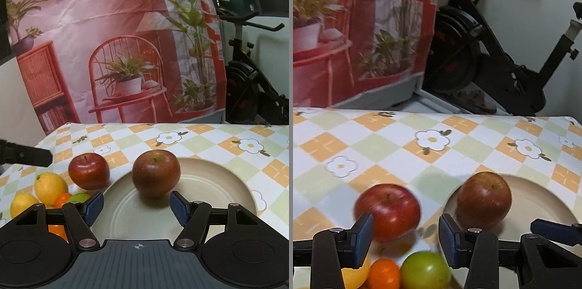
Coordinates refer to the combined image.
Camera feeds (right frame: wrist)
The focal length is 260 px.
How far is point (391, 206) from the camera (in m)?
0.241
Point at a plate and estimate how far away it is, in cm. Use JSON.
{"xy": [544, 201], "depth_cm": 31.7}
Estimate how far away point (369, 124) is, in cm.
43.6
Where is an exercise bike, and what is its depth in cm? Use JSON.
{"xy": [506, 62], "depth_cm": 103.8}
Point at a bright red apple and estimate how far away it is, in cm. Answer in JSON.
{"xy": [387, 212], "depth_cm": 23.7}
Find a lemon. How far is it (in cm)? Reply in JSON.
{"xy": [357, 275], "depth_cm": 19.7}
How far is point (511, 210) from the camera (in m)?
0.313
